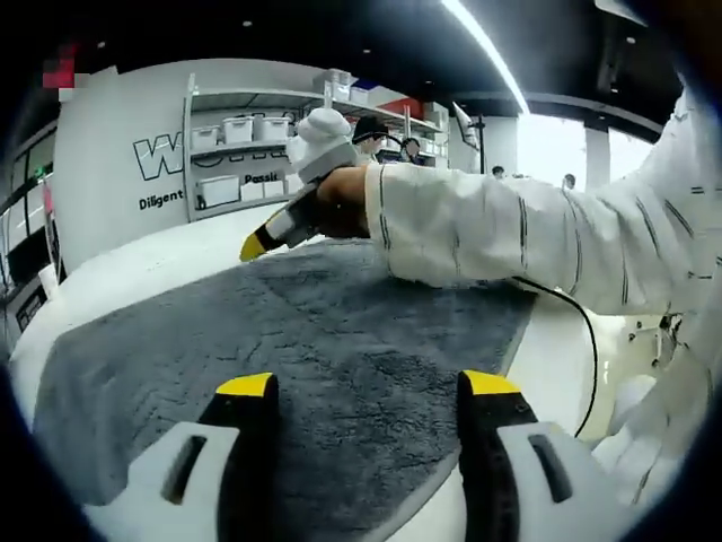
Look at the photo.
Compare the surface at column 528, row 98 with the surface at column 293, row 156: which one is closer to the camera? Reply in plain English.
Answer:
The surface at column 293, row 156 is closer to the camera.
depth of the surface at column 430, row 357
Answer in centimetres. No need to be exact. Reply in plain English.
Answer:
Around 15 centimeters.
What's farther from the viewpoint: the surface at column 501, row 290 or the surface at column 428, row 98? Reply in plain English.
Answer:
The surface at column 428, row 98.
